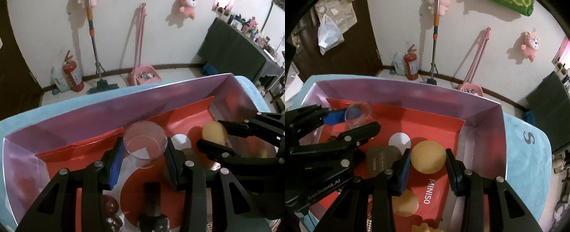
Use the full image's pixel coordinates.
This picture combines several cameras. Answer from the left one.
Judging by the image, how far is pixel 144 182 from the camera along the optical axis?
0.126m

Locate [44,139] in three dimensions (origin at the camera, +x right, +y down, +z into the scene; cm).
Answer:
(-10.4, 2.7, 9.4)

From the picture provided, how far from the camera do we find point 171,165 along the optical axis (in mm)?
83

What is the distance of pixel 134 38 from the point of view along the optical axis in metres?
0.860

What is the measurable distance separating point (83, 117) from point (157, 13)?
3.317 ft

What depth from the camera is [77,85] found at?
37.99 inches

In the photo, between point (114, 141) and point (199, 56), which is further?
point (199, 56)

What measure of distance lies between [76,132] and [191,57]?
147.8 centimetres

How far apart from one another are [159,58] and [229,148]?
48.45 inches

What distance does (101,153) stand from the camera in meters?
0.134

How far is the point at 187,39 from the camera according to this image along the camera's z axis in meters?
0.983

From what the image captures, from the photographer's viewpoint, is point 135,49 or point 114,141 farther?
point 135,49

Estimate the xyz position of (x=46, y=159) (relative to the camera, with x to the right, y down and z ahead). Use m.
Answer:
(-0.119, 0.055, 0.106)

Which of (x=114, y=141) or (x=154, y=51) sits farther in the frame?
(x=154, y=51)

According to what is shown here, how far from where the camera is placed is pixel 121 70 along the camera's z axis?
3.717 feet

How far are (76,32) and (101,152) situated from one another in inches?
37.43

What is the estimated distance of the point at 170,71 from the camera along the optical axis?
1.274 meters
